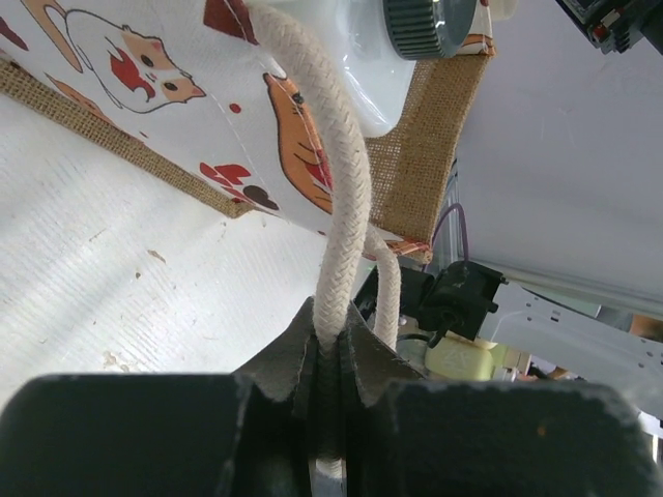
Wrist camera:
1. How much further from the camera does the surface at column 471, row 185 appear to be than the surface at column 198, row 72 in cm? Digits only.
64.6
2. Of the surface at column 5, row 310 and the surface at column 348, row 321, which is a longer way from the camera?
surface at column 5, row 310
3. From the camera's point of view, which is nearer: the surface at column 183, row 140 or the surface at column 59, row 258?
surface at column 183, row 140
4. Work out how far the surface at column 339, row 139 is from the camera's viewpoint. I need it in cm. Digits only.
8.9
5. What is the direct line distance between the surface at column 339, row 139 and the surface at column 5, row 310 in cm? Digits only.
19.2
